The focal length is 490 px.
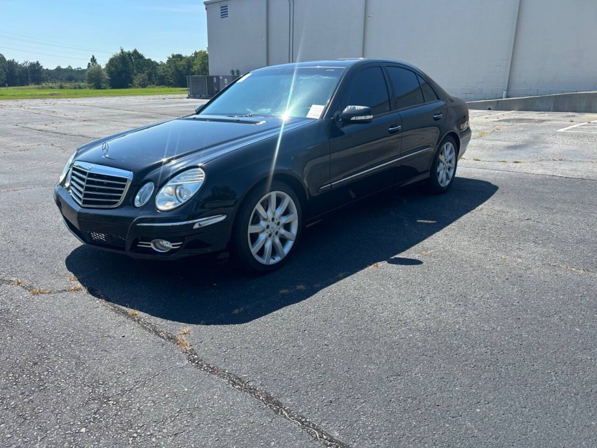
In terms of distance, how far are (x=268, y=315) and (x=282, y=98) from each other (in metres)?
2.42

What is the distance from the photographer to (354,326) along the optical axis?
10.2 ft

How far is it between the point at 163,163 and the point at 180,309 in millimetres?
1089

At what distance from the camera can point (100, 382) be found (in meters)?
2.57

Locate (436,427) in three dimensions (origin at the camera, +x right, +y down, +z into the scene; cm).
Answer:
(64, 94, 224)

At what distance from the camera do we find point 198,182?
3.49 m

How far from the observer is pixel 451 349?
9.39 ft

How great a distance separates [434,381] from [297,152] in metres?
2.18

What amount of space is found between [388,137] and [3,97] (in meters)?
43.2

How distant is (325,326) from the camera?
3.12 metres

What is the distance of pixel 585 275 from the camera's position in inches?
151

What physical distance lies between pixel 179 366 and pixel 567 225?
13.9 ft

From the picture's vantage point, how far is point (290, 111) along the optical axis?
4574mm

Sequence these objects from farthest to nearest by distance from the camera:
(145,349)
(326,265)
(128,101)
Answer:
1. (128,101)
2. (326,265)
3. (145,349)

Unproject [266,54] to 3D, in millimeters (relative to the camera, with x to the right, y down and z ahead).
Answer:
(-2135, -11330, 32469)

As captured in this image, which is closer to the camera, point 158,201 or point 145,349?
point 145,349

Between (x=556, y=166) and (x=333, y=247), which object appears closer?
(x=333, y=247)

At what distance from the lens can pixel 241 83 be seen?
5.50m

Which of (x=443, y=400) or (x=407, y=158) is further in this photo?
(x=407, y=158)

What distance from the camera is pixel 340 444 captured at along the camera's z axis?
2.15 metres

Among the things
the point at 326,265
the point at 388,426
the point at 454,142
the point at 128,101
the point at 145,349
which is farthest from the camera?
the point at 128,101

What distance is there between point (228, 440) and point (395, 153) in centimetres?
371

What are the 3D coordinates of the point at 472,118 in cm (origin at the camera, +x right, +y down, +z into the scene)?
(614, -371, 1712)
